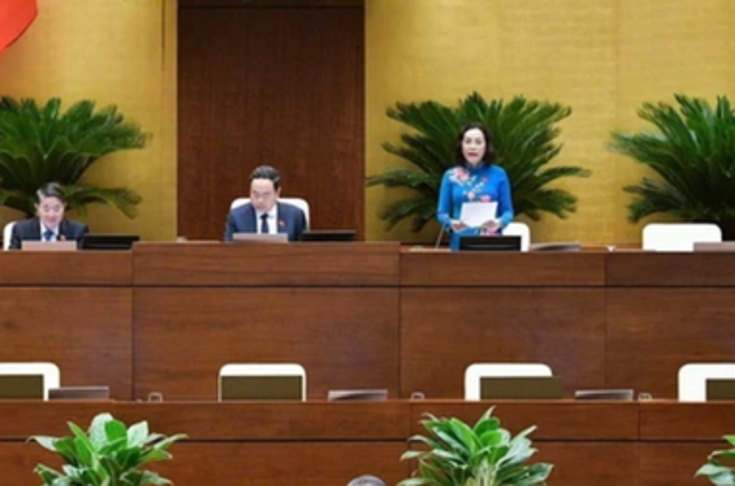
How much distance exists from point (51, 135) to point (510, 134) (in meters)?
2.74

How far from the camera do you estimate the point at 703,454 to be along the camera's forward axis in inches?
690

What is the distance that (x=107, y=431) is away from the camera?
15.4m

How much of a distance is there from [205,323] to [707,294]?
8.15 feet

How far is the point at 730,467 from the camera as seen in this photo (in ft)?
57.5

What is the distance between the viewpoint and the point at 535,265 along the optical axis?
63.7 ft

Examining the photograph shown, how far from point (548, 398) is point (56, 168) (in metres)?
6.41

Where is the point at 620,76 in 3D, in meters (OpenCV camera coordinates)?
(1.61, -1.06, 24.96)

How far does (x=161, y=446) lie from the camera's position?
611 inches

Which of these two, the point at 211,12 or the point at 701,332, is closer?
the point at 701,332

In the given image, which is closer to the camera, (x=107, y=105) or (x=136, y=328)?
(x=136, y=328)

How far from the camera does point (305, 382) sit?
1879 cm

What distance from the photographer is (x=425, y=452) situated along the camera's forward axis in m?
16.8

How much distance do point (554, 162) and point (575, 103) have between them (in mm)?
441

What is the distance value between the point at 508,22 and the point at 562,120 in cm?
76

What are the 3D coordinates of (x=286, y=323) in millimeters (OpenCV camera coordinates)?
(-397, 392, 19246)

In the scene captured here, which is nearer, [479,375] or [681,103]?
[479,375]

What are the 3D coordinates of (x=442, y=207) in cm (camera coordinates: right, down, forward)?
(41, -19, 2134)

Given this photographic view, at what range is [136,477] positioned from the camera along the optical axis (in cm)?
1532

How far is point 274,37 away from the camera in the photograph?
936 inches

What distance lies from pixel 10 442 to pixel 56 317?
7.14 ft
